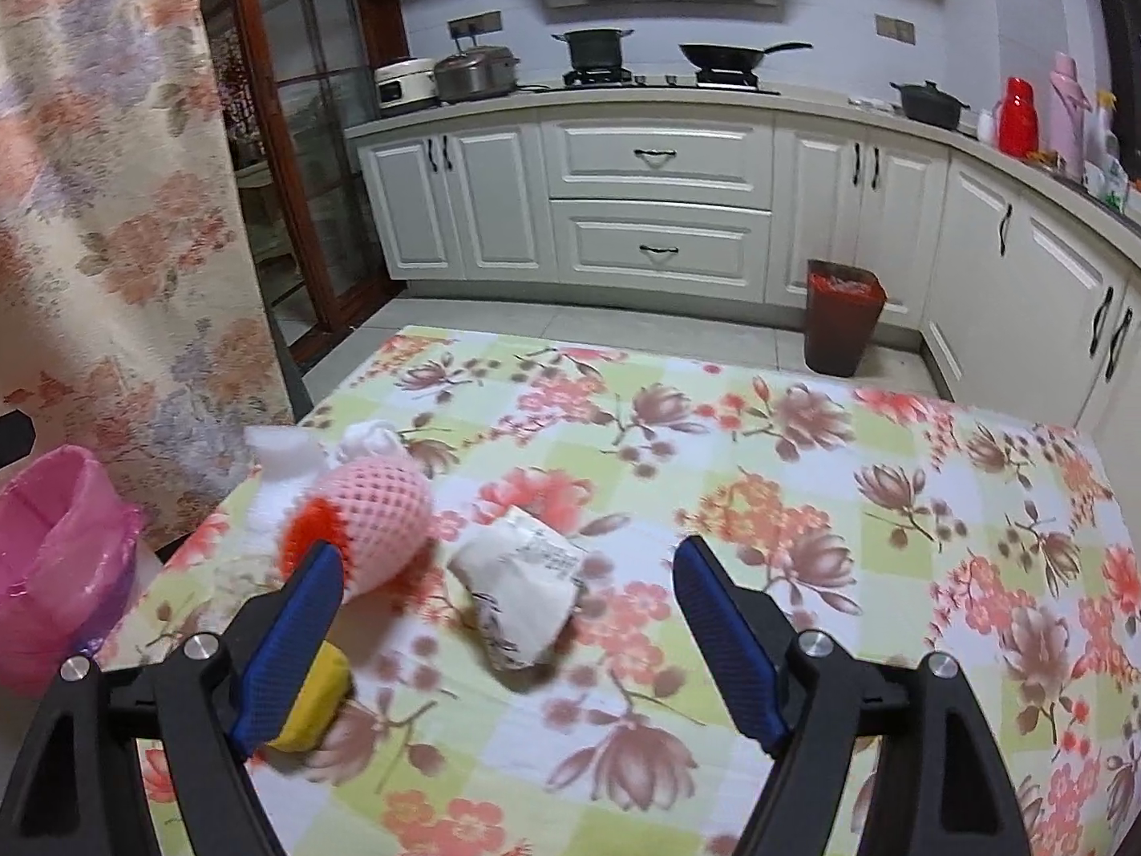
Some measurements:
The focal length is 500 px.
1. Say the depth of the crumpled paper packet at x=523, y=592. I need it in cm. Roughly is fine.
23 centimeters
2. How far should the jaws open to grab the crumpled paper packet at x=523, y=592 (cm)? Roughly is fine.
7 centimeters
